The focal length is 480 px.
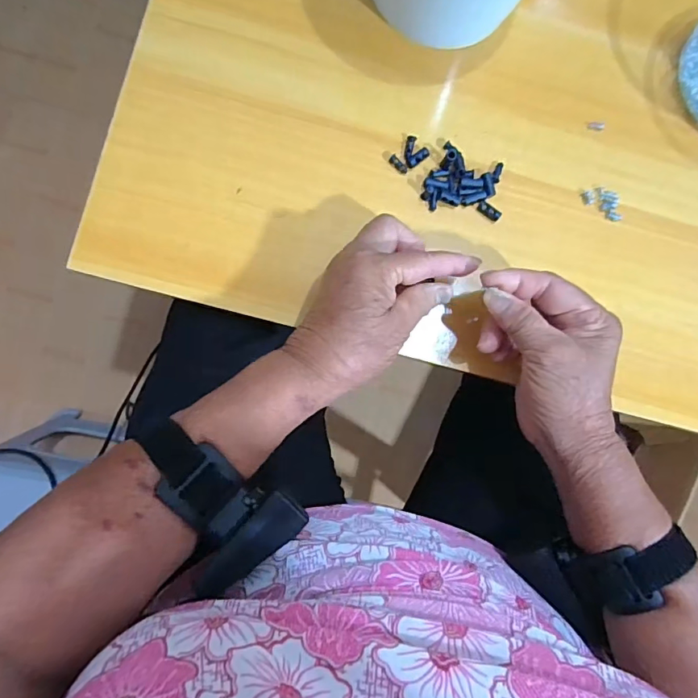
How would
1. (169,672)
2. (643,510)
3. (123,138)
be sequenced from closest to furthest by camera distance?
(169,672)
(643,510)
(123,138)

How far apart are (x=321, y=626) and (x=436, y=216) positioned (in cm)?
28.9

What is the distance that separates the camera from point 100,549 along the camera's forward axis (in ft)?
0.736

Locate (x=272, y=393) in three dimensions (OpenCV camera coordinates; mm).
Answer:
(-44, 26, 276)

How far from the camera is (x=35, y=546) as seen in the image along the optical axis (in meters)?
0.218

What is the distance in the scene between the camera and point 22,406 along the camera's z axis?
808mm

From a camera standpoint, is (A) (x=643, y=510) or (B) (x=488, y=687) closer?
(B) (x=488, y=687)

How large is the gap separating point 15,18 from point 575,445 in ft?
4.133

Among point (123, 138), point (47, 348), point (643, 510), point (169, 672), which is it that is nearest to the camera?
point (169, 672)

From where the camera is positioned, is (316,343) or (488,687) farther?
(316,343)

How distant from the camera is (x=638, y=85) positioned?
389mm

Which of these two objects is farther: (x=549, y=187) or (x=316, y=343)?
(x=549, y=187)

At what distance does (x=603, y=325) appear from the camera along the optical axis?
0.298m

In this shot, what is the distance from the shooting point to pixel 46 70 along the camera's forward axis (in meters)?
1.007

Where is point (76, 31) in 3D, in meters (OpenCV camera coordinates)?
(-0.572, -0.669, 0.999)

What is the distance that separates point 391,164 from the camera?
371mm

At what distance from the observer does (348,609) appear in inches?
8.96

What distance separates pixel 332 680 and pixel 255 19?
0.433m

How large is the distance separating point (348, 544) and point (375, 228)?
0.681 ft

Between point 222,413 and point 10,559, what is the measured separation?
0.113 m

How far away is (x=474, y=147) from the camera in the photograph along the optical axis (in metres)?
0.377

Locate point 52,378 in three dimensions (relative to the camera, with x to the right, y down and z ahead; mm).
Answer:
(-512, 51, 822)

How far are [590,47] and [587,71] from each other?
2.1cm
